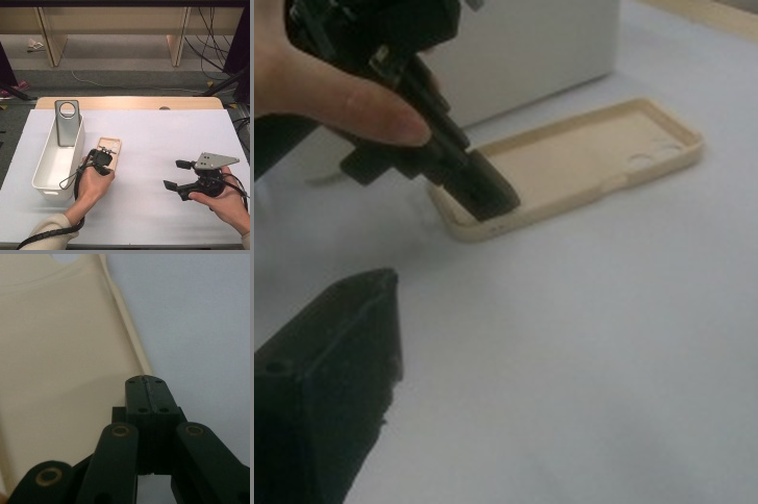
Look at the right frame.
the white bin seen at (540,34) depth (from camera) ... 37.0 cm
the surface at (375,313) distance from lens ... 8.7 cm
range delta the surface at (476,406) minus the surface at (636,481) ... 3.3 cm
the surface at (620,144) depth estimate ... 34.8 cm
